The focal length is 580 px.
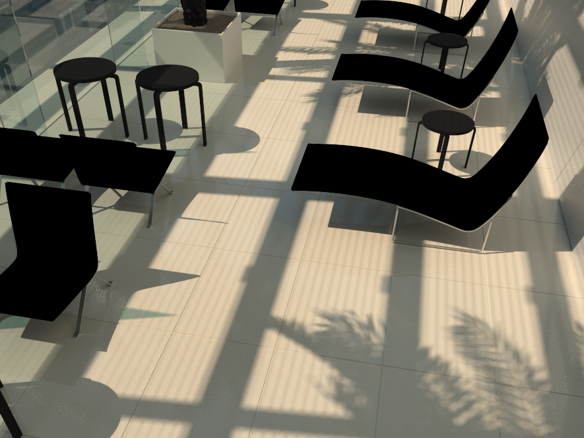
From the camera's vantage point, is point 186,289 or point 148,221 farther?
point 148,221

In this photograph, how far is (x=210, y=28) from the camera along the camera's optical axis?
28.0 feet

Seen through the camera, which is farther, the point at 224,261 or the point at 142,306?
the point at 224,261

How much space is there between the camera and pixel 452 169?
22.0ft

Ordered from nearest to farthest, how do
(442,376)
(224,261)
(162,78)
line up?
(442,376) → (224,261) → (162,78)

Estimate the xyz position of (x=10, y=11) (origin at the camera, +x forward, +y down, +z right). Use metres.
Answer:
(5.75, -1.90, -2.62)

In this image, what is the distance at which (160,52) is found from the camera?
336 inches

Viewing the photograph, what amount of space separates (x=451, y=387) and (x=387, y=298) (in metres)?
1.02

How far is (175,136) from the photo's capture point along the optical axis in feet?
23.6

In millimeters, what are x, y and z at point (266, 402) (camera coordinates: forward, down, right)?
(3859, 1270, -174)

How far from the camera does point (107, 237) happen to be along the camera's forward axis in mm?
5445

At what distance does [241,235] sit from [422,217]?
5.99 ft

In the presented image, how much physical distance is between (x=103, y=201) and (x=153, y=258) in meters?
1.16

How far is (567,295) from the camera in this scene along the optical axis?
4919 millimetres

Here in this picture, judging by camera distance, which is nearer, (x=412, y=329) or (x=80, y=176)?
(x=412, y=329)

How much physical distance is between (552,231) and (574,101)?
1878 mm

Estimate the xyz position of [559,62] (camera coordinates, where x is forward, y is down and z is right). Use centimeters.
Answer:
(778, -192, 336)

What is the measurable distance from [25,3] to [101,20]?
1792 millimetres

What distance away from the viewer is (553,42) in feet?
27.3

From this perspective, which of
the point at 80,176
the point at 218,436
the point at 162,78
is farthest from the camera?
the point at 162,78

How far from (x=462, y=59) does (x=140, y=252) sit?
21.3 feet

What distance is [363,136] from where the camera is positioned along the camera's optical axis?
288 inches

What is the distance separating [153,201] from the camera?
222 inches
